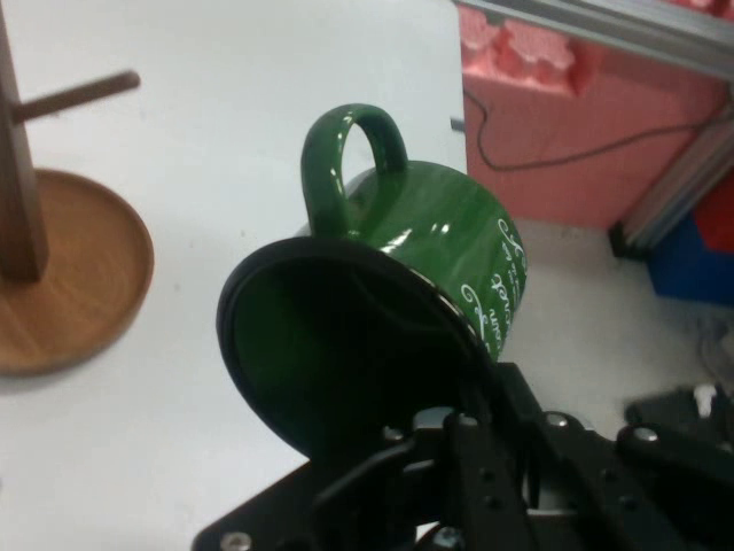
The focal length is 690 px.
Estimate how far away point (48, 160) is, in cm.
48.7
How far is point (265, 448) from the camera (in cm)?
40.3
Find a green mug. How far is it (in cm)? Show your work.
Position in the image: (352, 321)
Edge pixels: (266, 422), (458, 172)
Size in pixels = √((458 - 266)² + (422 - 172)²) = 315 px
Real size ≈ 9.6 cm
Depth = focal length × real size / size in pixels = 690 × 9.6 / 315 = 21.0 cm
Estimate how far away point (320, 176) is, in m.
0.16
